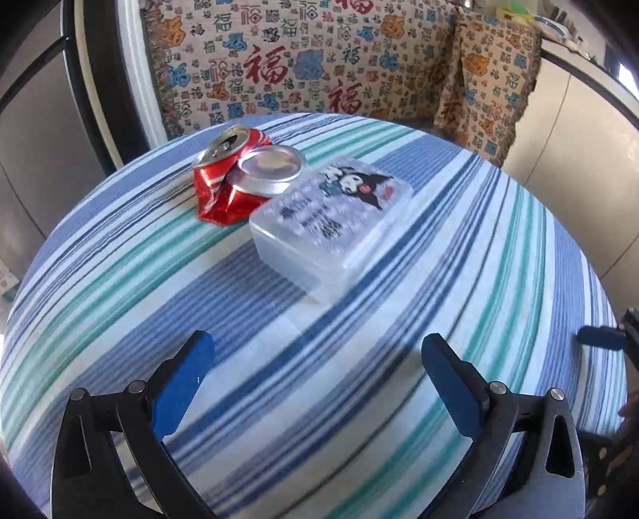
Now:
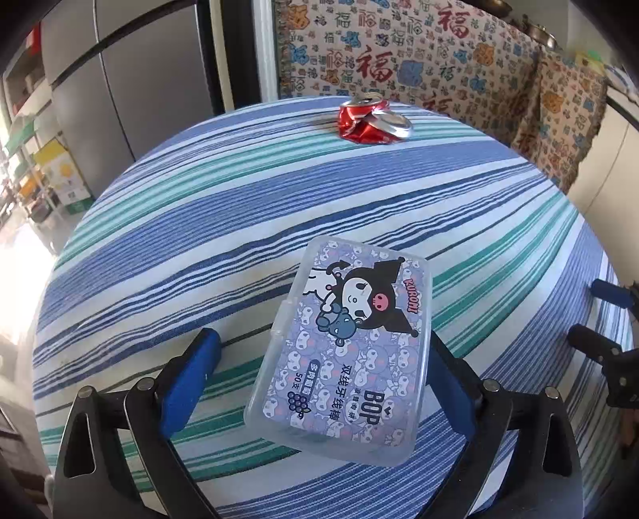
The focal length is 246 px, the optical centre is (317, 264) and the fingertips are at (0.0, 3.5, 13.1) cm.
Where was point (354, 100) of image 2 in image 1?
[211, 149]
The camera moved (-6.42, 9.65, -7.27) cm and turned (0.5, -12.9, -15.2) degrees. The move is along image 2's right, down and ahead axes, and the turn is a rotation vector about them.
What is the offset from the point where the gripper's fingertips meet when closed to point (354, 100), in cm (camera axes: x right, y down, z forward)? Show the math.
Same point in image 1: (211, 149)
Lens distortion: too large to triangulate
Depth ≈ 24.6 cm
Right of the camera ≈ 4.5 cm
Down from the camera ≈ -19.8 cm
Offset = (right, down, depth) - fingertips = (4.5, -19.8, 24.6) - (0.0, 3.5, 13.1) = (4.5, -23.3, 11.5) cm
Would the fingertips close on that exact spot? no
